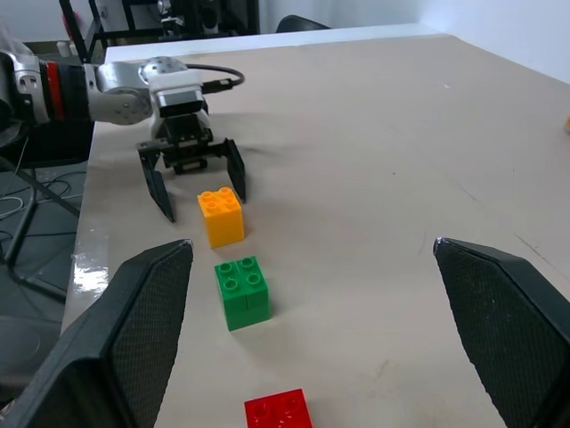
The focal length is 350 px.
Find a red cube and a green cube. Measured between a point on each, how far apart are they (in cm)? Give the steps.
Red cube: pixel (279, 412), depth ≈ 16.9 cm
Green cube: pixel (242, 290), depth ≈ 22.2 cm
Difference in the image plane ≈ 5.3 cm
Depth difference = 22.2 − 16.9 = 5.3 cm
Distance = √(difference in the image plane² + depth difference²) = √(5.3² + 5.3²) = 7.5 cm
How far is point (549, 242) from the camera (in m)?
0.313
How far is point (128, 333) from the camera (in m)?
0.062
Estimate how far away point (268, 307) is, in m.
0.237
